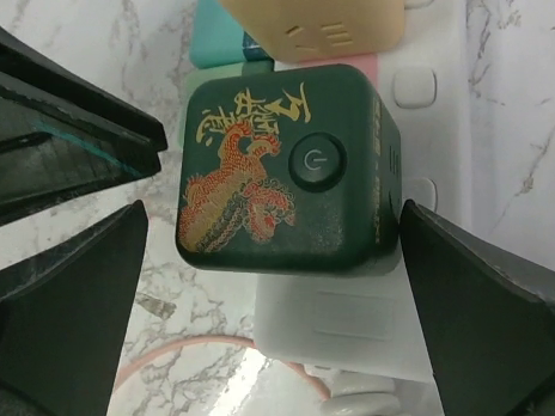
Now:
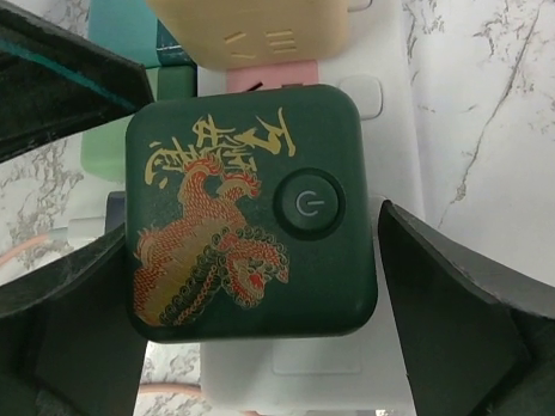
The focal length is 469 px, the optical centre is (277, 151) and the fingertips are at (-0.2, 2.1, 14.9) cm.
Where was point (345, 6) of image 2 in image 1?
[398, 2]
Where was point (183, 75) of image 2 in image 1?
[263, 68]
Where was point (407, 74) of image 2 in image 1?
[464, 66]
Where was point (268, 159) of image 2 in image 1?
[288, 124]
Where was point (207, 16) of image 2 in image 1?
[265, 12]
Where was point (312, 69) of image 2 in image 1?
[372, 62]
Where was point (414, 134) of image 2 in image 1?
[467, 122]
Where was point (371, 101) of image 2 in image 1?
[424, 90]
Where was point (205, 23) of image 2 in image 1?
[265, 18]
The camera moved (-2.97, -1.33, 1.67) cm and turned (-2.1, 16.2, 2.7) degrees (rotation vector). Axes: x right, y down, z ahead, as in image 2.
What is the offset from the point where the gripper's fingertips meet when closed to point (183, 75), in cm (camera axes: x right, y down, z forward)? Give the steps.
In image 1: (263, 68)
Lens distortion: small
Without the rotation = (263, 68) rotated by (2.1, -16.2, -2.7) degrees = (120, 49)
Shift in x = 120 - 183 = -63 px
Pixels from centre = 120 - 277 = -157 px
Depth = (focal length × move right - pixels from centre × move ahead) / shift = (469 × (-2.97) - (-157) × 1.67) / (-63) = (-1392.93 - (-262.19)) / (-63) = -1130.74 / (-63) = 17.9 cm
Right of the camera = (x - centre x) × depth / focal length = (183 - 277) × 17.9 / 469 = -3.6 cm
Down from the camera = (y - centre y) × depth / focal length = (75 - 151) × 17.9 / 469 = -2.9 cm
From the fingertips = (right, down, depth) - fingertips = (-3.6, -2.9, 17.9) - (-0.2, 2.1, 14.9) = (-3.4, -5.0, 3.0) cm
Between the fingers? no
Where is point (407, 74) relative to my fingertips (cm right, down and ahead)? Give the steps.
In image 1: (464, 66)
Lens distortion: small
Without the rotation = (464, 66) rotated by (2.1, -16.2, -2.7) degrees = (319, 49)
Shift in x = 319 - 407 = -88 px
Pixels from centre = 319 - 277 = 42 px
Depth = (focal length × move right - pixels from centre × move ahead) / shift = (469 × (-2.97) - 42 × 1.67) / (-88) = (-1392.93 - 70.14) / (-88) = -1463.07 / (-88) = 16.6 cm
Right of the camera = (x - centre x) × depth / focal length = (407 - 277) × 16.6 / 469 = 4.6 cm
Down from the camera = (y - centre y) × depth / focal length = (74 - 151) × 16.6 / 469 = -2.7 cm
From the fingertips = (right, down, depth) - fingertips = (4.6, -2.7, 16.6) - (-0.2, 2.1, 14.9) = (4.8, -4.8, 1.7) cm
Between the fingers? no
